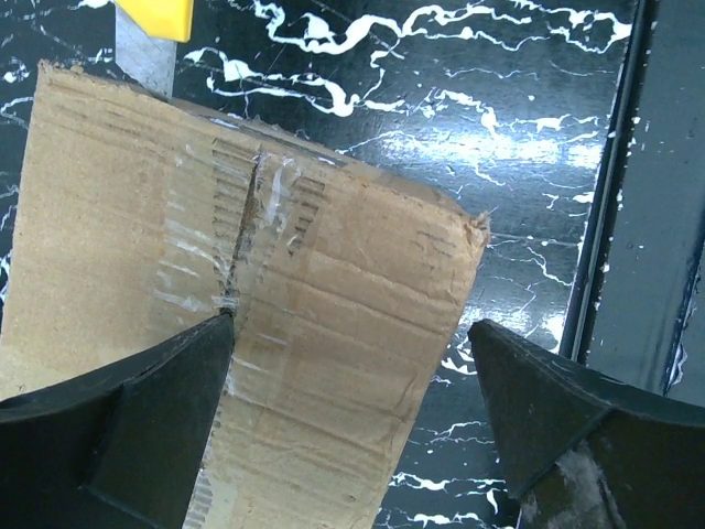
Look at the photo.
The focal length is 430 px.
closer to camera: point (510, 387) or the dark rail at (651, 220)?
Going with point (510, 387).

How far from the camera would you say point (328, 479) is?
I'd say 15.5 centimetres.

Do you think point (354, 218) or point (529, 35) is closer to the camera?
point (354, 218)

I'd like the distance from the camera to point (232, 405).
Its depth is about 14.8 centimetres.

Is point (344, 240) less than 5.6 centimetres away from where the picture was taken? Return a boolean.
false

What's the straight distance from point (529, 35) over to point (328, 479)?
28.5 centimetres or so.

